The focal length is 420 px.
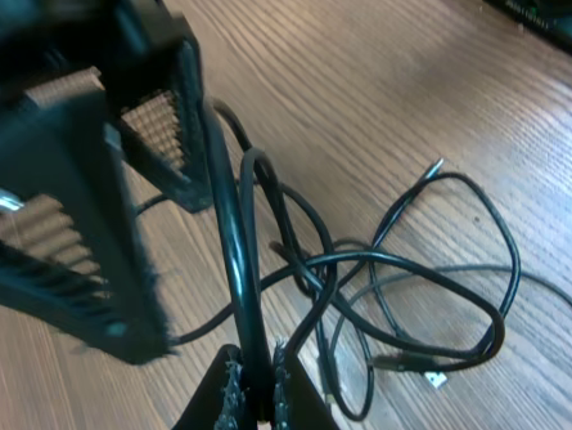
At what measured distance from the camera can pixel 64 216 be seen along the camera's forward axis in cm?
8.8

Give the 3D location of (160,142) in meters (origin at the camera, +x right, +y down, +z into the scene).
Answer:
(-0.058, -0.033, 0.191)

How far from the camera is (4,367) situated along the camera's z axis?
0.481m

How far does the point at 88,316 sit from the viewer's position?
0.111 metres

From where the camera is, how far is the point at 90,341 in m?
0.115

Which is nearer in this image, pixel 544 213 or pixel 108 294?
pixel 108 294

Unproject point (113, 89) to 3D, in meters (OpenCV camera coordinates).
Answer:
(-0.073, -0.053, 0.172)

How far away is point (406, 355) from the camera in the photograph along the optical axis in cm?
33.1

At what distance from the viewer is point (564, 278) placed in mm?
312

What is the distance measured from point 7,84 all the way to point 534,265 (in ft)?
1.132

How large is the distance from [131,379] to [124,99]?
334 millimetres

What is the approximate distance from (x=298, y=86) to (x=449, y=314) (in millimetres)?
266

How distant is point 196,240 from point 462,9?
1.123ft

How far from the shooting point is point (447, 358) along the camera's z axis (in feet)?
1.058

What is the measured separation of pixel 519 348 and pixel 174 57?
0.303 metres

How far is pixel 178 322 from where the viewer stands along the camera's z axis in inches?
16.36

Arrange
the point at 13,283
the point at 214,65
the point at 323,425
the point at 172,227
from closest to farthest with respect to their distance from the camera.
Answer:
1. the point at 323,425
2. the point at 13,283
3. the point at 172,227
4. the point at 214,65

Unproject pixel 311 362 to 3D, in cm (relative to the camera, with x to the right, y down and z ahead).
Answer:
(2.2, 12.6, 35.8)

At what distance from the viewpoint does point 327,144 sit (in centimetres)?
41.2

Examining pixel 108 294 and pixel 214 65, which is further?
pixel 214 65

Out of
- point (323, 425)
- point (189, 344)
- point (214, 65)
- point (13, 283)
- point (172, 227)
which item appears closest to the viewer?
point (323, 425)

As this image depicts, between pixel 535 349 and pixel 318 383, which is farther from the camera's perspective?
pixel 318 383

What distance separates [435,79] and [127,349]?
36.8cm
